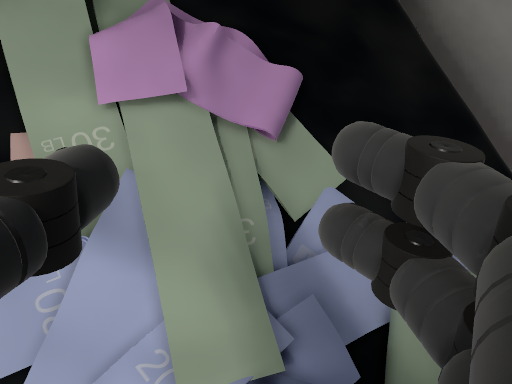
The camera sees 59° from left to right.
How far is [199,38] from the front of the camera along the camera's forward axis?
27.0 cm

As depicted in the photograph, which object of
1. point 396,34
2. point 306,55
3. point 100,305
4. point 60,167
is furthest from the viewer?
point 396,34

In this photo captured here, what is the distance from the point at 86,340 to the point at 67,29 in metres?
0.178

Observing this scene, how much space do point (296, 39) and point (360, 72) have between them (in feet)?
0.171

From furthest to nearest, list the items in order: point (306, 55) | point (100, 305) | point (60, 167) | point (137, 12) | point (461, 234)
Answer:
point (306, 55) > point (137, 12) > point (100, 305) > point (60, 167) > point (461, 234)

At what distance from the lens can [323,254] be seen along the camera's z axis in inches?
10.27

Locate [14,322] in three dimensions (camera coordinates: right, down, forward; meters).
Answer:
(-0.114, 0.061, 0.211)

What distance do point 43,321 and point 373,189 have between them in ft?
0.554

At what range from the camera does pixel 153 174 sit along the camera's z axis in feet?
0.819

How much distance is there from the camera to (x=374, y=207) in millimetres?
287

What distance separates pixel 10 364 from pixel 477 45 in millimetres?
374

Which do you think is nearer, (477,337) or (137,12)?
(477,337)

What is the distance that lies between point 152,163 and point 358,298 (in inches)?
5.52

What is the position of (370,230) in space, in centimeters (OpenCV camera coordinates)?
(3.7, 1.3, 14.6)

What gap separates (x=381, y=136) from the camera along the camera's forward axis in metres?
0.136

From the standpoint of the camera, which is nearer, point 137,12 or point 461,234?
point 461,234

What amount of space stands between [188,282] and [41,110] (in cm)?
12.8

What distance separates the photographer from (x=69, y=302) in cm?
21.5

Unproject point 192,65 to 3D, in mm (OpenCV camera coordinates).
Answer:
(-37, -75, 265)

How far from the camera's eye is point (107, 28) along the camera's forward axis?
0.265m

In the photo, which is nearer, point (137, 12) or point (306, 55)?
point (137, 12)

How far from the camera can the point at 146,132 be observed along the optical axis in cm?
26.0

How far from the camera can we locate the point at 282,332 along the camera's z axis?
223 mm
